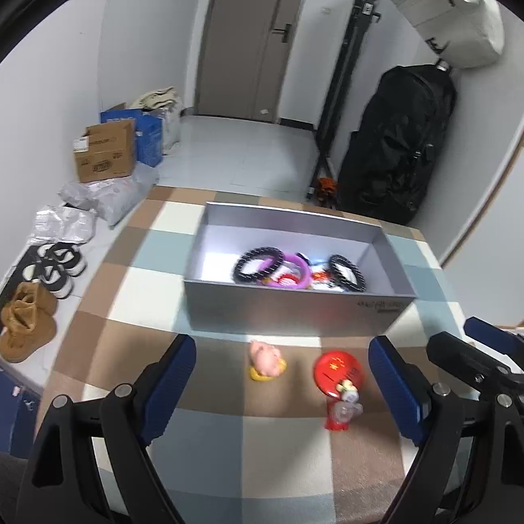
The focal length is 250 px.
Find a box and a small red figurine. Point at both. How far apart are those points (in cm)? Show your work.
Box: at (219, 304), depth ≈ 16.8 cm
Small red figurine: at (338, 375), depth ≈ 18.3 cm
Gap in the image plane ≈ 10.6 cm
Depth gap = 18.3 - 16.8 = 1.5 cm
Distance = √(gap in the image plane² + depth gap²) = √(10.6² + 1.5²) = 10.7 cm
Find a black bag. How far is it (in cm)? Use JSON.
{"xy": [387, 166], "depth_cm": 45.2}
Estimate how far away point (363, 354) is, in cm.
20.7
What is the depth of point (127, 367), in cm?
15.5
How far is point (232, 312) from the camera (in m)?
0.176
